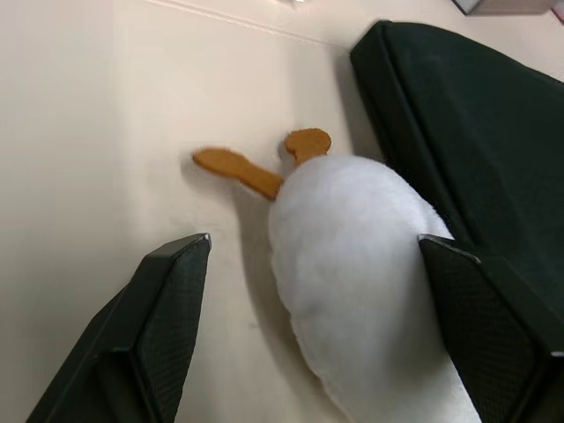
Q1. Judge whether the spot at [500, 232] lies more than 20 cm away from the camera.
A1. nope

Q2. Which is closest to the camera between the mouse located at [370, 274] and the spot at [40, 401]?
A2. the spot at [40, 401]

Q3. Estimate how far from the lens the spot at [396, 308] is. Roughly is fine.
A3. 9 cm

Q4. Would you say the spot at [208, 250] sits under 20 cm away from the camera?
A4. yep

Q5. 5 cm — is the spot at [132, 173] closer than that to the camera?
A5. nope

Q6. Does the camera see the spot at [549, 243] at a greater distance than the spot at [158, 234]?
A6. yep

